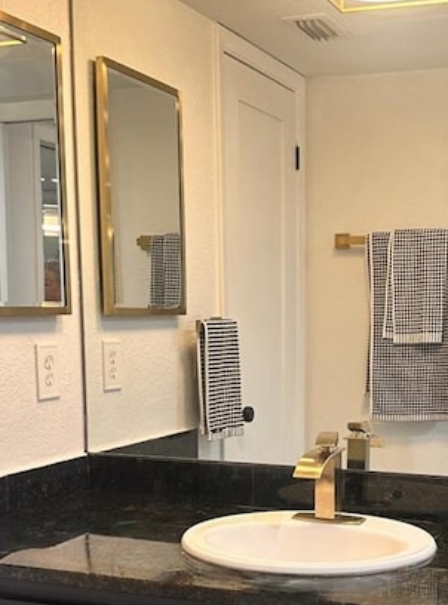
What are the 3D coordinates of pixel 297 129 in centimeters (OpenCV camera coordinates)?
(17, -40, 215)

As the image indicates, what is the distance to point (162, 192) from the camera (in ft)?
7.61

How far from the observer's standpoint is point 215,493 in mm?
2198

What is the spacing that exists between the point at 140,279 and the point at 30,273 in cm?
30

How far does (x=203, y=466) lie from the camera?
223 cm

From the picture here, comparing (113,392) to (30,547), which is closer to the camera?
(30,547)

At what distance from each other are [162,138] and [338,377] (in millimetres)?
743

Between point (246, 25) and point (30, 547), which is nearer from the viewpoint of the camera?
point (30, 547)

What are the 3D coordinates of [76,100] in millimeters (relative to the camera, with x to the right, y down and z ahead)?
(-351, -483, 2299)

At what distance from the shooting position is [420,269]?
2.00 meters

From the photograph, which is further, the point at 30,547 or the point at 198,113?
the point at 198,113

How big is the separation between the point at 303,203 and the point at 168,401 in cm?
60

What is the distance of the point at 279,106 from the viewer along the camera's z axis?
2.18 metres

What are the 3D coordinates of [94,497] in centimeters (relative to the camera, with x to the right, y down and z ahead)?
(-33, 50, 229)

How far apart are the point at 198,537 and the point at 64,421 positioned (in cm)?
59

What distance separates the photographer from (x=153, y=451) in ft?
7.51

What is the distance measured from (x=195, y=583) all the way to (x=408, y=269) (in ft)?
2.82

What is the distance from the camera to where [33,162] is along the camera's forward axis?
2158 millimetres

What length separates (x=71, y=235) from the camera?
226 cm

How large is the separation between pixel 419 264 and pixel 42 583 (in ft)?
3.41

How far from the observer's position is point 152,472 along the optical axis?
228cm
